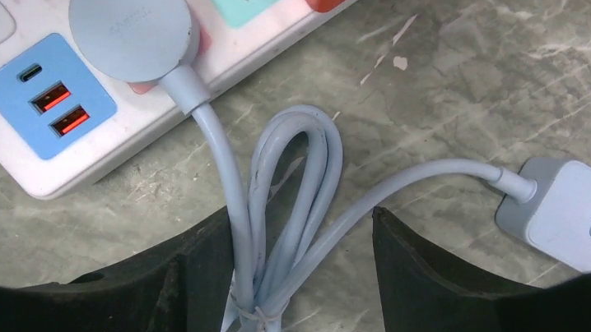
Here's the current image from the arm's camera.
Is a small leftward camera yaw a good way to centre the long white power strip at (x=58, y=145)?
yes
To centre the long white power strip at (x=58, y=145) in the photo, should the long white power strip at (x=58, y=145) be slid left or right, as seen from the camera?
right
